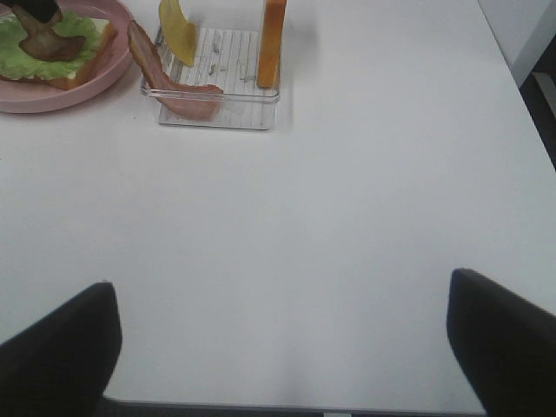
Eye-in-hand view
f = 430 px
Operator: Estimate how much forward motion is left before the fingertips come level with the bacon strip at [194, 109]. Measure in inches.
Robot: The bacon strip at [194, 109]: 13.3 inches.
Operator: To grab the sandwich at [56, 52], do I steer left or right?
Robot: Hmm, left.
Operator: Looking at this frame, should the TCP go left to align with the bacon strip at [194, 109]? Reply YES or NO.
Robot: YES
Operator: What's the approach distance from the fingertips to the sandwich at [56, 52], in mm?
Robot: It's 378 millimeters.
